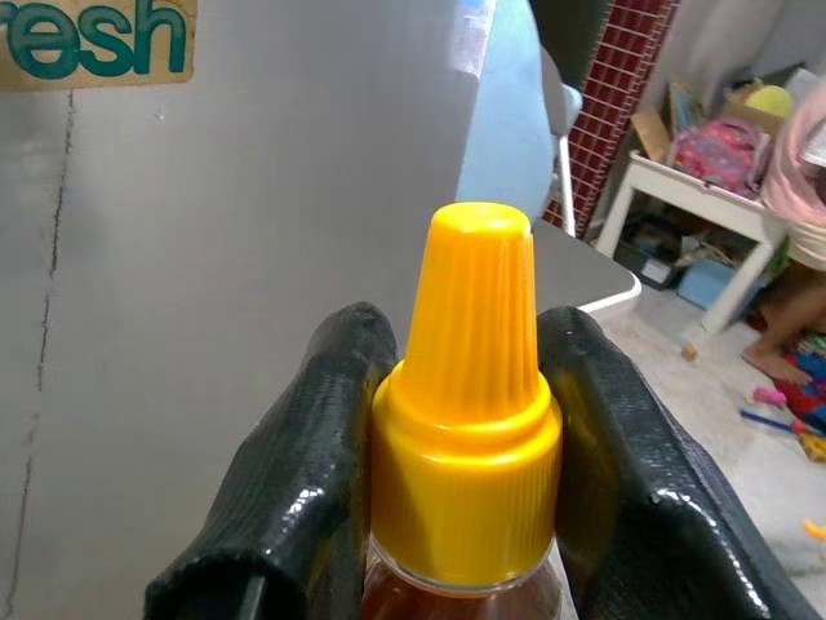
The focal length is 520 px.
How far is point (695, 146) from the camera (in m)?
1.408
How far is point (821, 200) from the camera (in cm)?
121.9
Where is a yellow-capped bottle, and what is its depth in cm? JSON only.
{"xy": [467, 402], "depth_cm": 6.6}
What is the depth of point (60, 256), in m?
0.253
